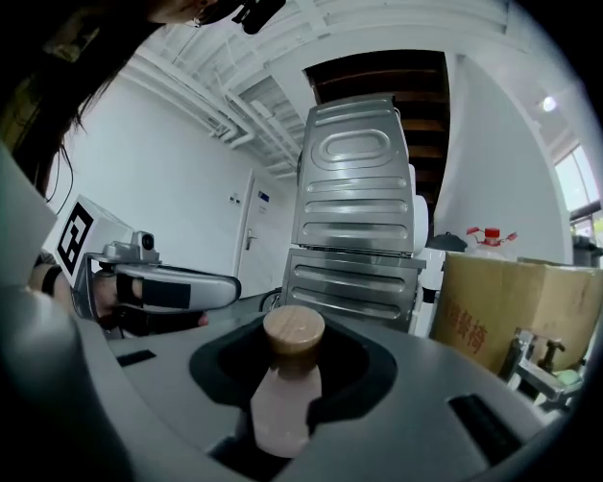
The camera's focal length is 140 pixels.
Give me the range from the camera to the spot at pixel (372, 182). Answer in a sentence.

I'd estimate 0.498 meters.

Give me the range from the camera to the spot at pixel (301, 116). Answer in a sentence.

I'd estimate 1.307 meters.

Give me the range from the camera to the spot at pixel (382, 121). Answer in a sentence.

I'd estimate 0.496 meters.

